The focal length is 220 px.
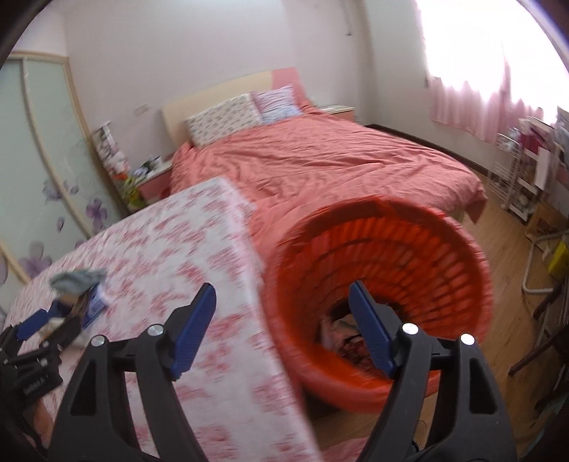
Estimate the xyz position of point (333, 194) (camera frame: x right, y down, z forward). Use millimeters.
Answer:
(180, -133, 761)

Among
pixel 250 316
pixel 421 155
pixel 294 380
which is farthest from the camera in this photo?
pixel 421 155

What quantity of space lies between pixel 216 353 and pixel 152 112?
2.382 m

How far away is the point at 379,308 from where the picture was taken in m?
0.085

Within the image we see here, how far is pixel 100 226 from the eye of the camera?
1483mm

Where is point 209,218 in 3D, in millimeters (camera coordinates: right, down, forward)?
(-123, -23, 352)

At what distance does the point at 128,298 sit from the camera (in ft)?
0.804

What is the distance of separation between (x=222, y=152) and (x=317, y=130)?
0.732 m

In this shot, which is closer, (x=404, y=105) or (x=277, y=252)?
(x=277, y=252)

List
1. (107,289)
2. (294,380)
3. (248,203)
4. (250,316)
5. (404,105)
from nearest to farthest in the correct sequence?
1. (294,380)
2. (250,316)
3. (107,289)
4. (248,203)
5. (404,105)

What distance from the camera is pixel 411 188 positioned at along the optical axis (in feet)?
2.309

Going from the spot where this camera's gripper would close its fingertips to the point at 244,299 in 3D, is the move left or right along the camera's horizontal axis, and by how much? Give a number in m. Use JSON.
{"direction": "left", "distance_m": 0.041}

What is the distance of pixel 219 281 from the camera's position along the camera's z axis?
24.2 centimetres

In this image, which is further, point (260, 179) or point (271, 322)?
point (260, 179)

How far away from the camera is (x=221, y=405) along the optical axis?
0.134 m

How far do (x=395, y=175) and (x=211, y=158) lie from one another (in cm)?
124.9

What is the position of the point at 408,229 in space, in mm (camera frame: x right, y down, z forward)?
(195, -4, 301)

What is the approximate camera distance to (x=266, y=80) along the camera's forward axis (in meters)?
1.888

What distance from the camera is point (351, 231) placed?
33.9cm

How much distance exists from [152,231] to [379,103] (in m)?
3.108

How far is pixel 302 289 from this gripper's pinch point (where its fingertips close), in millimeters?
200

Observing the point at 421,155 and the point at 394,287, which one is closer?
the point at 394,287

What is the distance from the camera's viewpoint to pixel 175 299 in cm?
23.3

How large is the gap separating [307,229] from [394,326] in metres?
0.231

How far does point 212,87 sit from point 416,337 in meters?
2.371

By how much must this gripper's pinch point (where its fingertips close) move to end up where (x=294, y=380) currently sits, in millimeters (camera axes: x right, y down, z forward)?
(8, 89, 25)

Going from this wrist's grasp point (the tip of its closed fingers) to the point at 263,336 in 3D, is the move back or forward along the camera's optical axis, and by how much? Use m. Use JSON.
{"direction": "forward", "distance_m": 0.054}
